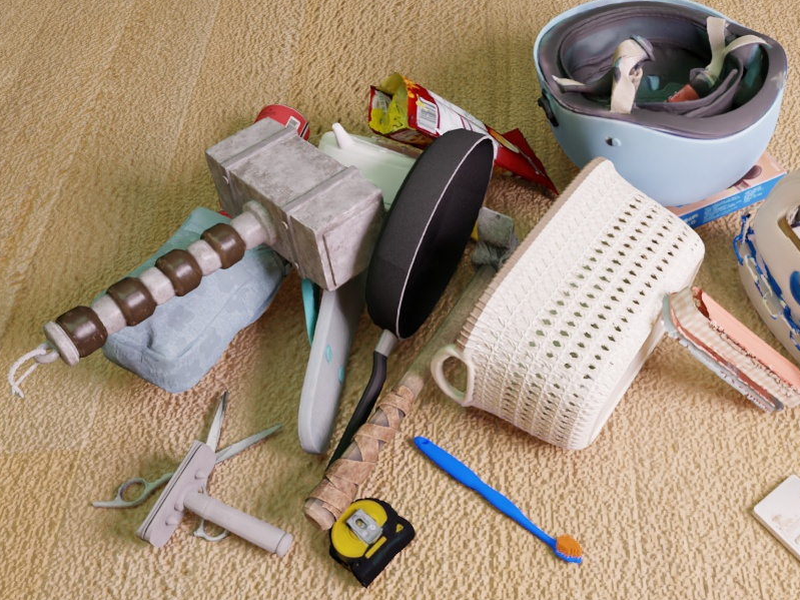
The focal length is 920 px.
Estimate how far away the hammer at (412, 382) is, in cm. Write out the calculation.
Edges: (507, 216), (318, 525)
Physical size parallel to the image plane ≈ 31.9 cm
Apparent size = √((507 - 318)² + (525 - 216)²) = 362 px
Depth = focal length · physical size / apparent size = 920 · 31.9 / 362 = 81.1 cm
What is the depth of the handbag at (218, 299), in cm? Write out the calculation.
Edges: (227, 220), (102, 354)
Physical size parallel to the image plane ≈ 17.5 cm
Apparent size = √((227 - 102)² + (354 - 220)²) = 183 px
Depth = focal length · physical size / apparent size = 920 · 17.5 / 183 = 88.0 cm
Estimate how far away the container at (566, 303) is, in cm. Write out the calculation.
Edges: (659, 203), (498, 417)
Physical size parallel to the image plane ≈ 23.5 cm
Apparent size = √((659 - 498)² + (417 - 203)²) = 268 px
Depth = focal length · physical size / apparent size = 920 · 23.5 / 268 = 80.7 cm
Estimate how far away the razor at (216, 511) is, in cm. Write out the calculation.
Edges: (171, 479), (287, 553)
Physical size parallel to the image plane ≈ 11.4 cm
Apparent size = √((287 - 171)² + (553 - 479)²) = 138 px
Depth = focal length · physical size / apparent size = 920 · 11.4 / 138 = 76.0 cm
